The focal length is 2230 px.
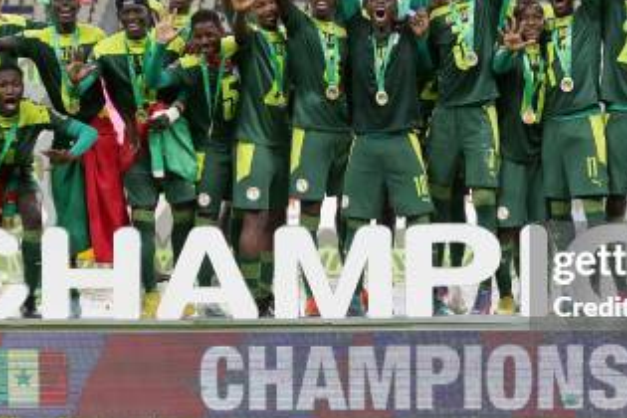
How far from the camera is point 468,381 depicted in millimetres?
12044

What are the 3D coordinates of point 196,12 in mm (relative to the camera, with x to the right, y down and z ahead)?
(-696, -1163, 13232)

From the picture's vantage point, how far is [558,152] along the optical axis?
1291 centimetres

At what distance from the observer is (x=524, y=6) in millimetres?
12944

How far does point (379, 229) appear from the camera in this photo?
39.9 ft

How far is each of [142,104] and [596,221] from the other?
2.77 metres

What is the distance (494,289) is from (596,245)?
189cm

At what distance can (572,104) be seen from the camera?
1284 cm

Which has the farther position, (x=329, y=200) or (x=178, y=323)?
(x=329, y=200)

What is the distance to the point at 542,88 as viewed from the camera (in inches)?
510

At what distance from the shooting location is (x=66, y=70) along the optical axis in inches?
524

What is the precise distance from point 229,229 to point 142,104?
1.03 meters

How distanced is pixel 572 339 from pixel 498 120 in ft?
5.64

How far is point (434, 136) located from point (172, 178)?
157cm

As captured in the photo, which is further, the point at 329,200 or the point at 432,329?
the point at 329,200

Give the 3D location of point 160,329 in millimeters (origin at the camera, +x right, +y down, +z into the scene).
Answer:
(-832, 654, 12194)

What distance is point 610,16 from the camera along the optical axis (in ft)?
42.5

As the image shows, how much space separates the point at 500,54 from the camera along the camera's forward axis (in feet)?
42.1

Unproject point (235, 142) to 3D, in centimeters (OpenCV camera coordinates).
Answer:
(-45, -39, 1309)

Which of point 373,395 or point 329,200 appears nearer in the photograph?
point 373,395

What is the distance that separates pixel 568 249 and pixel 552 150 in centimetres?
119
